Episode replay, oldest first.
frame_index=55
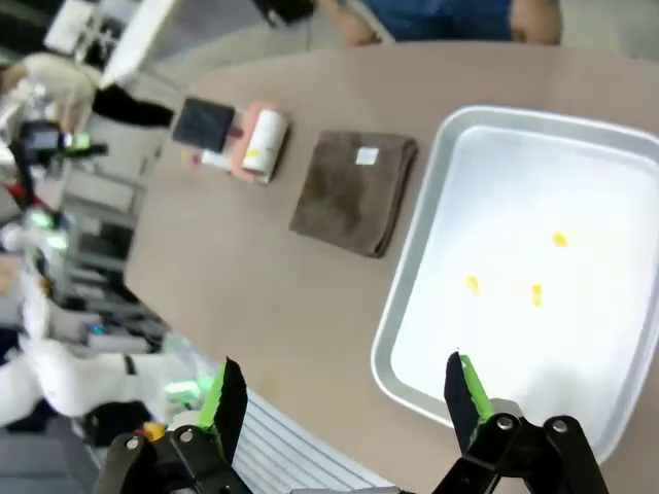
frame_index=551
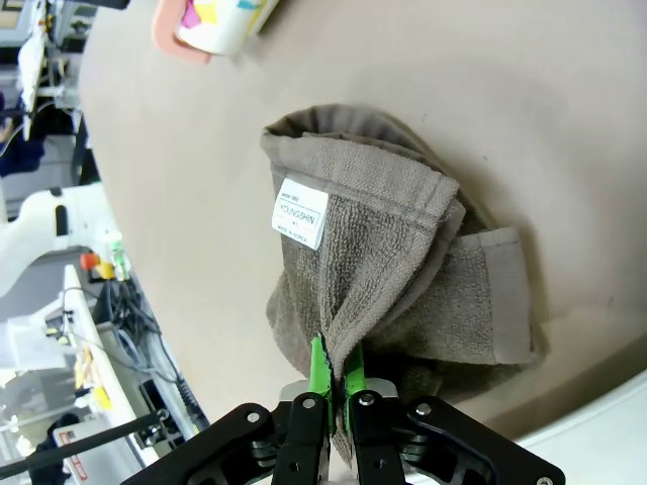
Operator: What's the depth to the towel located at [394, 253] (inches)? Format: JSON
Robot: {"value_in": 4.4}
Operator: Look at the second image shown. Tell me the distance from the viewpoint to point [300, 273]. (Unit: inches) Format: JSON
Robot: {"value_in": 5.7}
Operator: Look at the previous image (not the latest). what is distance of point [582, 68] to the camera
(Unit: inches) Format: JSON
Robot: {"value_in": 13.7}
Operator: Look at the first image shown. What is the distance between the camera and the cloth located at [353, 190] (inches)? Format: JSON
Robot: {"value_in": 20.0}
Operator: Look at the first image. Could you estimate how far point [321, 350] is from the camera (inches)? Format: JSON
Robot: {"value_in": 19.8}
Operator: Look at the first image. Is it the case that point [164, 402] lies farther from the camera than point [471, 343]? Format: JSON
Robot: {"value": true}
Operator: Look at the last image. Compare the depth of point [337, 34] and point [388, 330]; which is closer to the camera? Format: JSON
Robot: {"value": "point [388, 330]"}
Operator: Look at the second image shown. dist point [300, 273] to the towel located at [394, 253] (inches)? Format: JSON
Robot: {"value_in": 1.8}
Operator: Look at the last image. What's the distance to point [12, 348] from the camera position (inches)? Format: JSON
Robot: {"value_in": 24.9}
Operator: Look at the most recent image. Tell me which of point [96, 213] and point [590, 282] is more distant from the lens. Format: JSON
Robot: {"value": "point [96, 213]"}
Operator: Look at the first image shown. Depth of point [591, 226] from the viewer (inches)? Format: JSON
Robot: {"value_in": 13.0}
